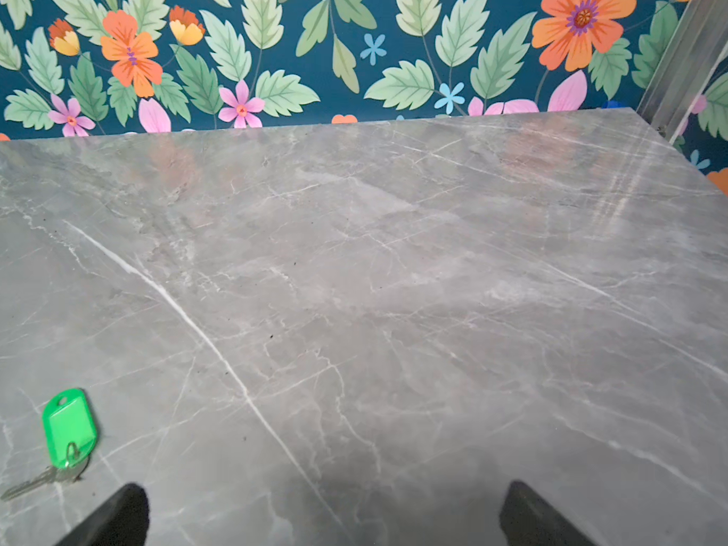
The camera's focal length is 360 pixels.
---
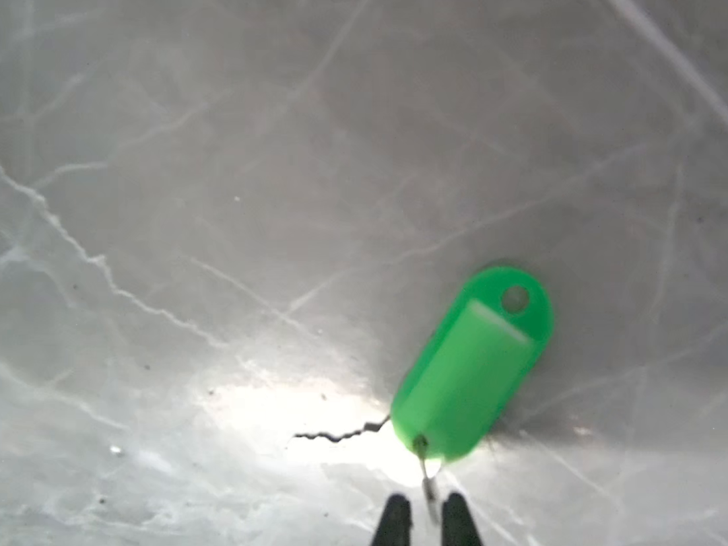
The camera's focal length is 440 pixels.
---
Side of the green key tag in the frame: right.
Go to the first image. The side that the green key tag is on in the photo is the left.
